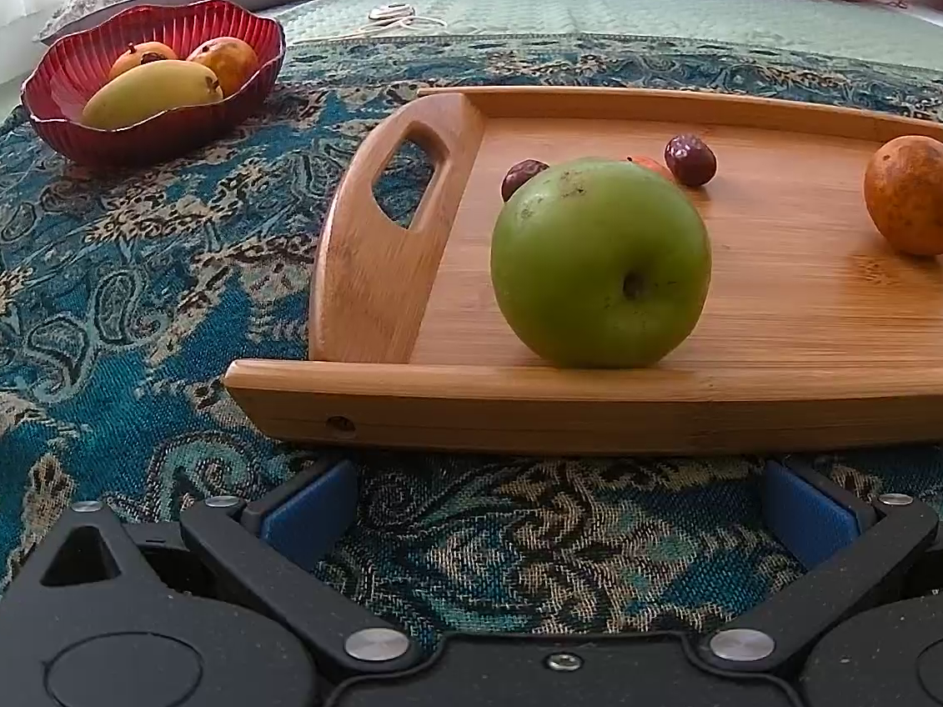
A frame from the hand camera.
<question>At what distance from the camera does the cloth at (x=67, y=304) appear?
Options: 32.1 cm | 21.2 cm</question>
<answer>21.2 cm</answer>
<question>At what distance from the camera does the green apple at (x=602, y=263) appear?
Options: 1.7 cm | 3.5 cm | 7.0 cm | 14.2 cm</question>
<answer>14.2 cm</answer>
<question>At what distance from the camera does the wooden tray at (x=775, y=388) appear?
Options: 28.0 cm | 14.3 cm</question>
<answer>14.3 cm</answer>
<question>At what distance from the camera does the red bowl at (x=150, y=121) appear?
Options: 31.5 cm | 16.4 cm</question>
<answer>31.5 cm</answer>
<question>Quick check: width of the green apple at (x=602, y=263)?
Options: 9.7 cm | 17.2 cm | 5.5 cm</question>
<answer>5.5 cm</answer>
